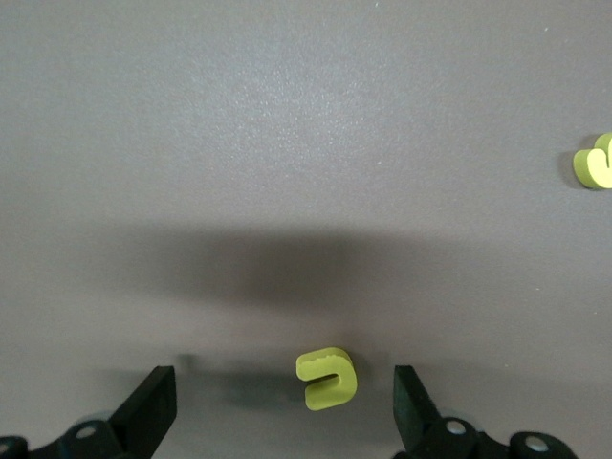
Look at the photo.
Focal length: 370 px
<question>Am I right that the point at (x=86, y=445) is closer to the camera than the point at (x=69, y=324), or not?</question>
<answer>yes</answer>
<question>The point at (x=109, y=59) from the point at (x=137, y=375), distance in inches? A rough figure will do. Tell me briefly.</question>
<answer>The point at (x=109, y=59) and the point at (x=137, y=375) sit about 5 inches from each other.</answer>
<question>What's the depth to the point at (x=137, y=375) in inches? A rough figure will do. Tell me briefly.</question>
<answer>The point at (x=137, y=375) lies at roughly 6 inches from the camera.</answer>
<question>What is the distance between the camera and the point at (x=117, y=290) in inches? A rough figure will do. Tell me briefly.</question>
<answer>Seen from the camera, the point at (x=117, y=290) lies at a depth of 6 inches.</answer>
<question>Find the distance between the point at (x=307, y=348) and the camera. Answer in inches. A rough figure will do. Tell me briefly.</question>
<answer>The camera is separated from the point at (x=307, y=348) by 6 inches.</answer>
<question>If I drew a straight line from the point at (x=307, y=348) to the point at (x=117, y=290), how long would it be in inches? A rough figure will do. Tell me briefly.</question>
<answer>The distance separating the point at (x=307, y=348) and the point at (x=117, y=290) is roughly 3 inches.</answer>
